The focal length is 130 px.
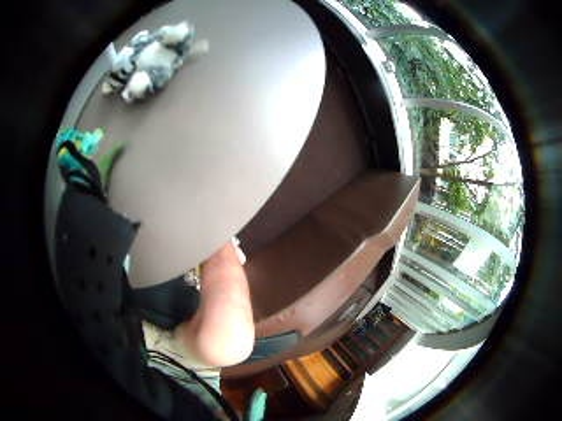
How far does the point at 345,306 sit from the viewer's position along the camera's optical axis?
7.742 feet

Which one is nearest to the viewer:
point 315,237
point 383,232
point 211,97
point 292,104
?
point 211,97

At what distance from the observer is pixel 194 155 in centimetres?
15.4

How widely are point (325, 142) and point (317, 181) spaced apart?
27.6 centimetres

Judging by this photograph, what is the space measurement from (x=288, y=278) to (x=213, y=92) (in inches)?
26.79

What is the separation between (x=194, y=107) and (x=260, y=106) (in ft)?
0.319

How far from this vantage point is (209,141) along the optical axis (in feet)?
0.517

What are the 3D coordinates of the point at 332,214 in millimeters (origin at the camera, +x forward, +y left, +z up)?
(782, -291, -74)

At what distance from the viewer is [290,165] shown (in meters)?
0.222

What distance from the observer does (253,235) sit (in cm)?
82.2

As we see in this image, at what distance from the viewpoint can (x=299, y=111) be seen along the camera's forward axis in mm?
196

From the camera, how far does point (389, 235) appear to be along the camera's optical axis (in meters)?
0.563

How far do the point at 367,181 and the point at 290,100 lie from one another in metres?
0.915

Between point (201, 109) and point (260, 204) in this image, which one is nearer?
point (201, 109)

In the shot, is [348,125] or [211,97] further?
[348,125]

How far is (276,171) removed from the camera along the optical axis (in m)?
0.214

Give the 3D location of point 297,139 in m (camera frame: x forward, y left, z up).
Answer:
(0.212, -0.021, 0.108)

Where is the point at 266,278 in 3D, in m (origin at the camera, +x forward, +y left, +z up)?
(0.637, 0.101, -0.398)

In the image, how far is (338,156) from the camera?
0.901 m

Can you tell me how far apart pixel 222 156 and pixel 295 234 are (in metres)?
0.713

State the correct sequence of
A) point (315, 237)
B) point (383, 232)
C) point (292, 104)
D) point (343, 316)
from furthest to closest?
point (343, 316), point (315, 237), point (383, 232), point (292, 104)

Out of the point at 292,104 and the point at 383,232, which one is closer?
the point at 292,104

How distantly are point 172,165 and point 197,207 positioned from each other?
7.2cm
